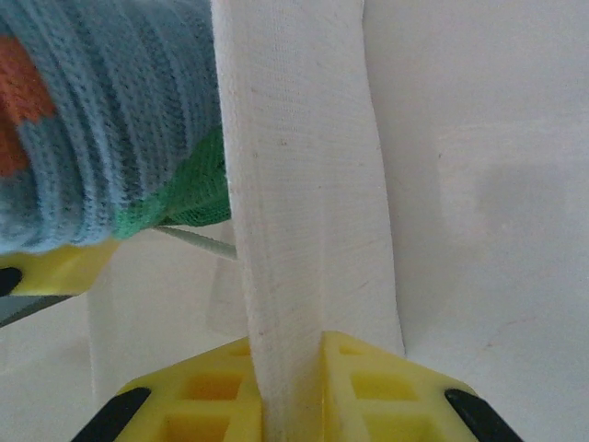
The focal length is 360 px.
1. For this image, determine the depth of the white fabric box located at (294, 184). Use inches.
3 in
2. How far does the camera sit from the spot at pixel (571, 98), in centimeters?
12 cm
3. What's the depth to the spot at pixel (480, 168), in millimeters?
135 mm
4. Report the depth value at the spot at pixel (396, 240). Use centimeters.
15 cm
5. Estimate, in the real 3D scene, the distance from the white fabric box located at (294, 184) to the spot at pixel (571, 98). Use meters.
0.10 m
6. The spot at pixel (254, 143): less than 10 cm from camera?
yes
